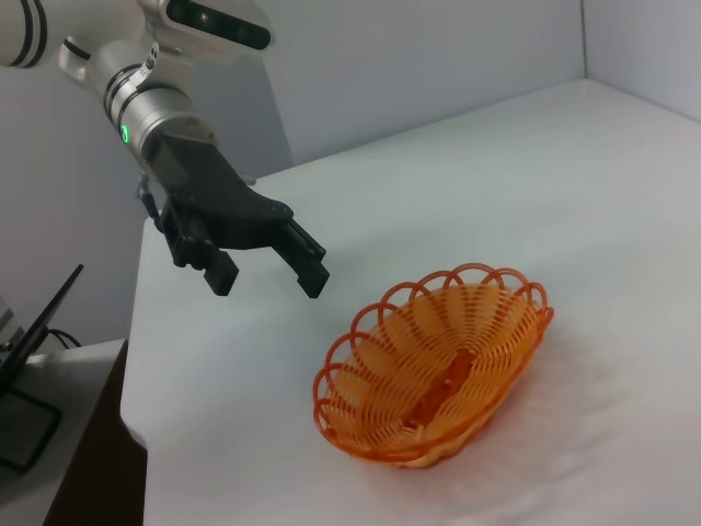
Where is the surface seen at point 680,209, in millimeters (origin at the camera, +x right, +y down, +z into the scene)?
(263, -44, 544)

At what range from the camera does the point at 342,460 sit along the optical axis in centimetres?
40.3

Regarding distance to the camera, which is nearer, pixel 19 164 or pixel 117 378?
pixel 117 378

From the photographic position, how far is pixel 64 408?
91.8 centimetres

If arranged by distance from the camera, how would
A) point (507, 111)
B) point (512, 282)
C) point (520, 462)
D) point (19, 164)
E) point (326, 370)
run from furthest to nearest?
point (19, 164)
point (507, 111)
point (512, 282)
point (326, 370)
point (520, 462)

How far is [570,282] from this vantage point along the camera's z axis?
1.637 feet

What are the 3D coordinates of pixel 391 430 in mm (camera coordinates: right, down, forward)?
(21, 103, 413)

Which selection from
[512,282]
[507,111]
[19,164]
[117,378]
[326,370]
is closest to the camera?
[326,370]

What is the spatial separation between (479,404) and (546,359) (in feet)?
0.23

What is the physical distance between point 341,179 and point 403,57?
0.17 m

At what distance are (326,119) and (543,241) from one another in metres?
0.38

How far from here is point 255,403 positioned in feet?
1.53

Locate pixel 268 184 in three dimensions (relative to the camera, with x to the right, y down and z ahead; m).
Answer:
(-0.111, -0.100, 0.828)

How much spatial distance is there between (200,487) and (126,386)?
0.15 metres

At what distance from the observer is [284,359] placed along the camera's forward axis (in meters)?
0.50

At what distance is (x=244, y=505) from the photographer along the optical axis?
39.1 cm

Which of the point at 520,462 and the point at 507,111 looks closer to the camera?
the point at 520,462

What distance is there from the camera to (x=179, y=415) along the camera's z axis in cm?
47.9

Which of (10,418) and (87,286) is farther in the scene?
(87,286)

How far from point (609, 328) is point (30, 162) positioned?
1029 millimetres

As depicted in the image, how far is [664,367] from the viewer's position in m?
0.40

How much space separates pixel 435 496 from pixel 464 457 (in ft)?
0.10

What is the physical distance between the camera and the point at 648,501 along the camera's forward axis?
0.33 m
